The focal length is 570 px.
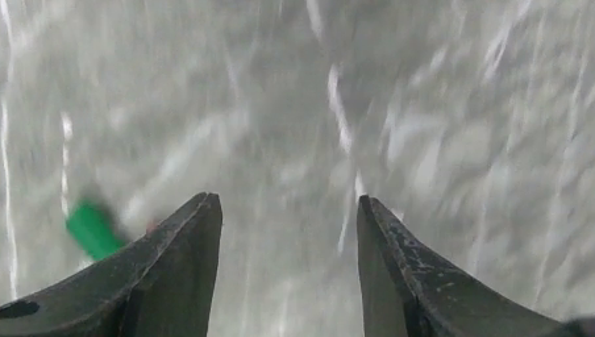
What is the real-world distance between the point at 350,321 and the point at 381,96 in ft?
0.296

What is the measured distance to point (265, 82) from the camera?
21.4 centimetres

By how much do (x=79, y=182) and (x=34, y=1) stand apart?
0.069 meters

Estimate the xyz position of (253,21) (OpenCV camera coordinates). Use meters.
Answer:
(-0.016, -0.055, 0.210)

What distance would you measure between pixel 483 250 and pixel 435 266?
14.2 centimetres

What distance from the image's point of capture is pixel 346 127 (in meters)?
0.217

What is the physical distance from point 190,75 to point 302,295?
0.096 m

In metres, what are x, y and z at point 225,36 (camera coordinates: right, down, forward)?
(-0.027, -0.049, 0.210)

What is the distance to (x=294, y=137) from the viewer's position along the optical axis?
0.713ft

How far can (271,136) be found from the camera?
0.217 metres

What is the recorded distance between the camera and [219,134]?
217 millimetres

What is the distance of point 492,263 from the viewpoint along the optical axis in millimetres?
227

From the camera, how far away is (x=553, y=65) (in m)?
0.215

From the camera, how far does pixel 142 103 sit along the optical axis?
0.214 metres

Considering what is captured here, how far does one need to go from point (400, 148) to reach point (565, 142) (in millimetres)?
65

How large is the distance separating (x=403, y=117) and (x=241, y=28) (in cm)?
7.0

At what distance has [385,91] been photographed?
21.5 centimetres

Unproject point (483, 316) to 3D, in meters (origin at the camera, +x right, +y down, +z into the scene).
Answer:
(0.024, 0.019, 0.072)
